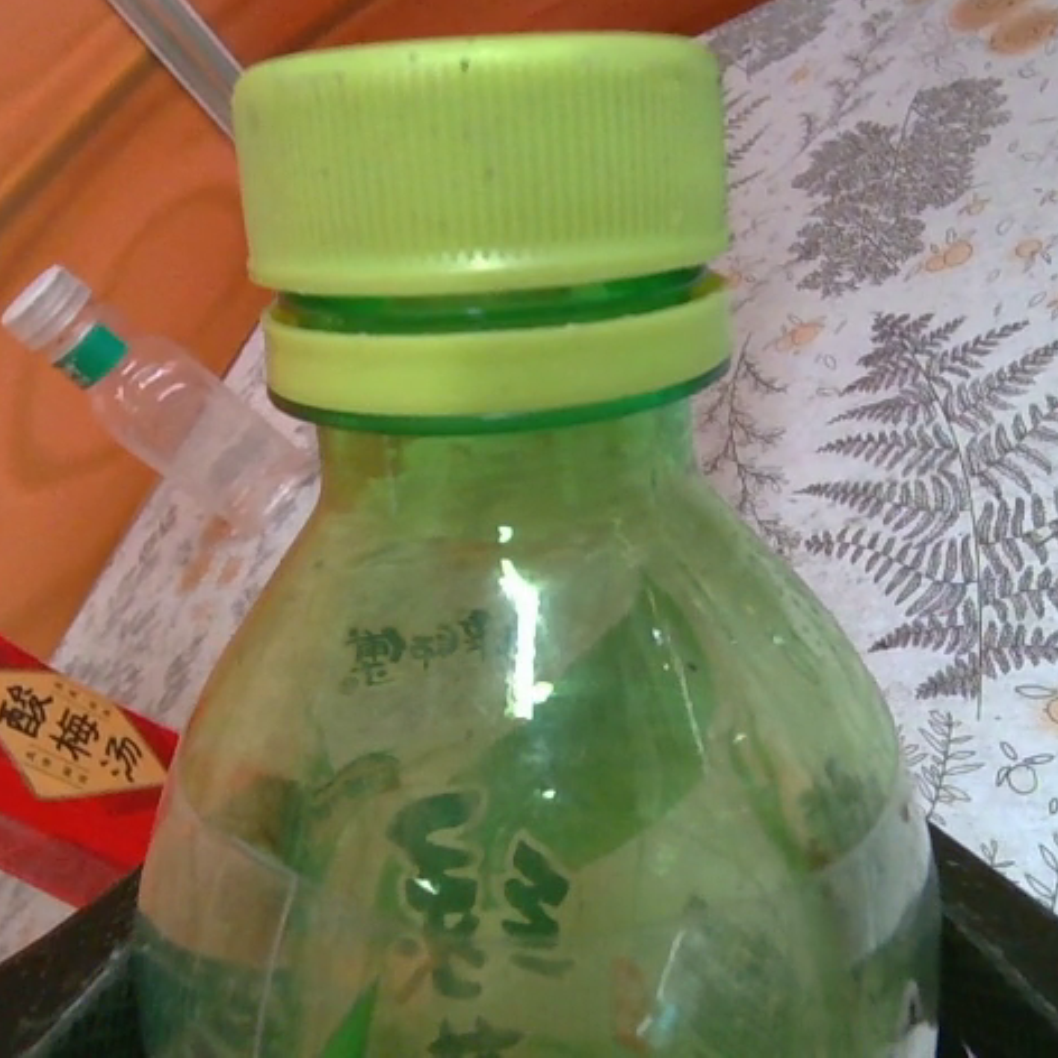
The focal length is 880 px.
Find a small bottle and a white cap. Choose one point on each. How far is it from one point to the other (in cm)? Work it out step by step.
Small bottle: pixel (160, 402), depth ≈ 44.2 cm
White cap: pixel (50, 305), depth ≈ 40.9 cm
Gap across the image ≈ 5.6 cm
Depth gap = 44.2 - 40.9 = 3.3 cm
Distance = √(gap across the image² + depth gap²) = √(5.6² + 3.3²) = 6.5 cm
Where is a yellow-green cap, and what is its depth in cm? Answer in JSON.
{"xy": [418, 211], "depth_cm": 5.2}
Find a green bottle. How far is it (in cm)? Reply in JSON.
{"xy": [536, 776], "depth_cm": 5.3}
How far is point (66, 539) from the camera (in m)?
0.626
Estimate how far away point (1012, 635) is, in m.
0.223
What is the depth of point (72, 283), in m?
0.418
